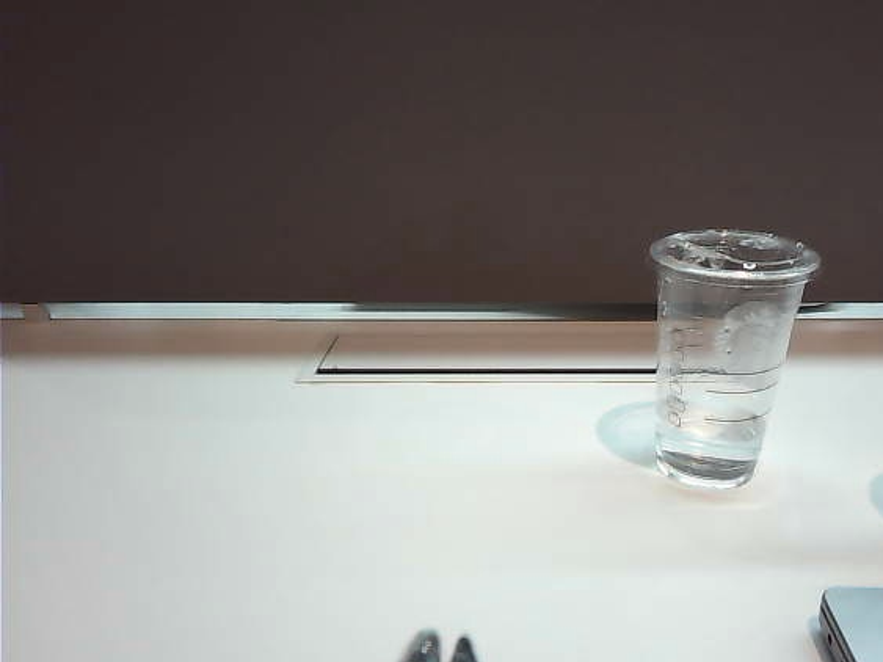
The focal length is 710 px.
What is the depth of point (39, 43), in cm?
58.6
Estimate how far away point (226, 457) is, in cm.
48.6
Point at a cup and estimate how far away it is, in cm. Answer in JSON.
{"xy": [730, 283], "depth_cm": 39.9}
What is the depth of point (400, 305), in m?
0.708
